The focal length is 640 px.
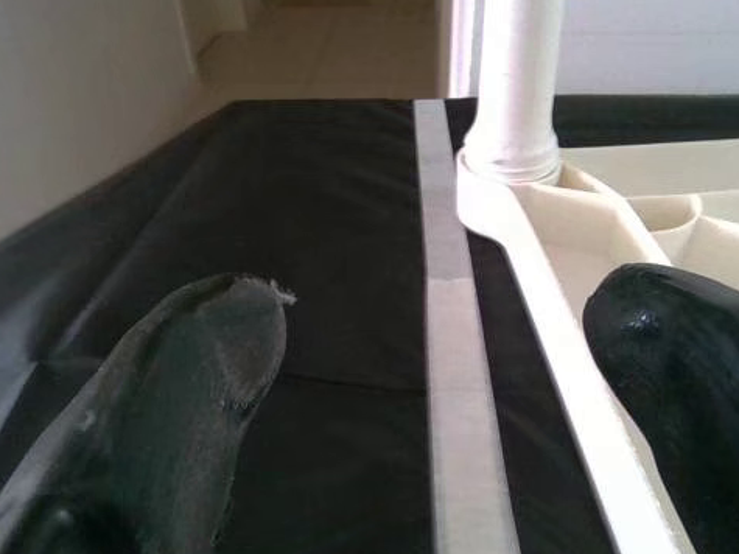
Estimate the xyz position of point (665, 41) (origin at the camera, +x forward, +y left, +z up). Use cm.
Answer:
(43.6, -21.1, 16.8)

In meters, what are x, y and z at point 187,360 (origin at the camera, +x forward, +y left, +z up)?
(0.073, 0.021, -0.009)

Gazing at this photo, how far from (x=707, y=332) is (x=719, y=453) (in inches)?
0.53

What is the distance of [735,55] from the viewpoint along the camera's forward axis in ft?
1.430

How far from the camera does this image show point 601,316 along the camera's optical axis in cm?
9.4

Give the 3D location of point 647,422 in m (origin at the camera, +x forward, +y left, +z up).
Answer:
(0.082, -0.037, -0.019)

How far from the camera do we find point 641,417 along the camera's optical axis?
3.31 inches

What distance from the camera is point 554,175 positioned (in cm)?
34.7

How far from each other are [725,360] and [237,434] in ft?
0.197

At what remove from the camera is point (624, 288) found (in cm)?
9.0

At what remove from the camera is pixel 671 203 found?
31.4 centimetres

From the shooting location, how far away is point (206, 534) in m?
0.073

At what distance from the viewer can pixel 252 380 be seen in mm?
89

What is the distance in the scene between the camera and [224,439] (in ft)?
0.256

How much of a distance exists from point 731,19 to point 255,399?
0.469 meters
